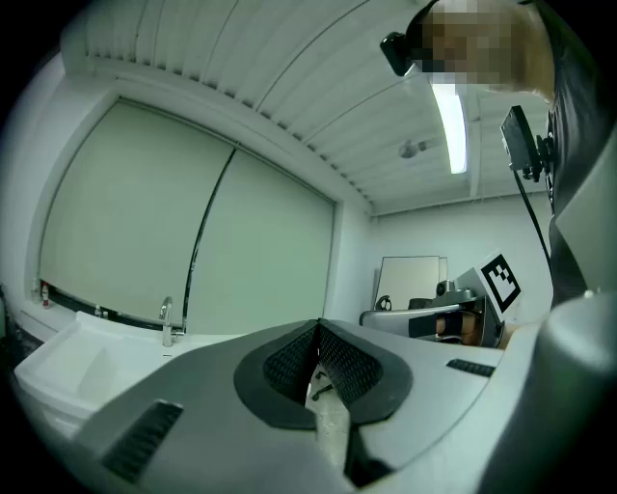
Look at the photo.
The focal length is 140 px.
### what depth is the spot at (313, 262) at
Approx. 2.20 meters.

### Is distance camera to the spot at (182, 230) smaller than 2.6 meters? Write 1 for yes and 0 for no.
1

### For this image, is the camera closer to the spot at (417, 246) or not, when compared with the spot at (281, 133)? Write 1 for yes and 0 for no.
0

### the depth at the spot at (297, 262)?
Approx. 2.00 meters.

